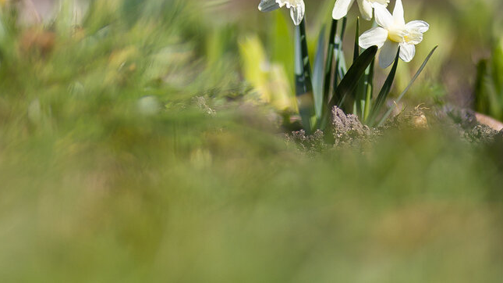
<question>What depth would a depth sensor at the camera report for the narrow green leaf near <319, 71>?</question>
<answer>approximately 20.2 in</answer>
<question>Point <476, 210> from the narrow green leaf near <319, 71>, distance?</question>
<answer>approximately 6.1 in</answer>
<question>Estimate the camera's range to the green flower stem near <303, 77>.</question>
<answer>approximately 19.8 in</answer>
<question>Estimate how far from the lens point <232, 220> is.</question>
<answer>approximately 14.7 in</answer>
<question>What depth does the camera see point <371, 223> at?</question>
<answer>approximately 14.7 in</answer>
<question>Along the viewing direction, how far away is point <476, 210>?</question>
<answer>approximately 15.1 in</answer>
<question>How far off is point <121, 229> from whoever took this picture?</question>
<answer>approximately 14.5 in</answer>
